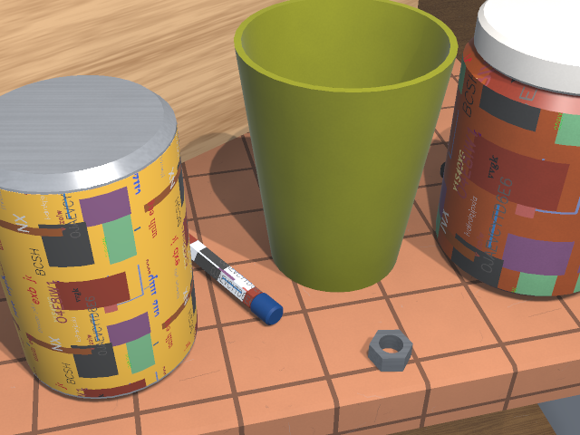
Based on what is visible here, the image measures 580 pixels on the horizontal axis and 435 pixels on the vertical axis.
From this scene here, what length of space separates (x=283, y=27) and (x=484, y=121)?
99 millimetres

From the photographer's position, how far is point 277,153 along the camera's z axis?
301mm

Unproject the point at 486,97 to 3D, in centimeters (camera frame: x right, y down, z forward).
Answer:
(7.9, -4.8, 29.9)

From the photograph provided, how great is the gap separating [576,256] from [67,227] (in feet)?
0.705

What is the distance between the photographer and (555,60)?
0.274 m

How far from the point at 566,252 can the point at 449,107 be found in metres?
0.184

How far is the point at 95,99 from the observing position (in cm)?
26.8

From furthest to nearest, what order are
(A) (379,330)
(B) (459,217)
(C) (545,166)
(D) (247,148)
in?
1. (D) (247,148)
2. (B) (459,217)
3. (A) (379,330)
4. (C) (545,166)

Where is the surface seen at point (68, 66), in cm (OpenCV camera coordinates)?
(-10.5, -7.2, 35.1)

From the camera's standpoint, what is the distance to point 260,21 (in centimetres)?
32.2

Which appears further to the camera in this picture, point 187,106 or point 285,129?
point 187,106

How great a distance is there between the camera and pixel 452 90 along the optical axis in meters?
0.501

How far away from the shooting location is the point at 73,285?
0.256 m

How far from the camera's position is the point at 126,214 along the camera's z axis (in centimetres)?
24.6

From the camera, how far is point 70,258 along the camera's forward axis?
0.248m

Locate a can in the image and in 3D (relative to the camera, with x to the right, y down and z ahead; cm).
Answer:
(95, 234), at (-6.4, 0.6, 24.4)

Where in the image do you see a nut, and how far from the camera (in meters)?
(391, 343), 0.318 meters

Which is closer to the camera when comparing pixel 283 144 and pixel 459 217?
pixel 283 144

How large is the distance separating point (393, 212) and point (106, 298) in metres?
0.128
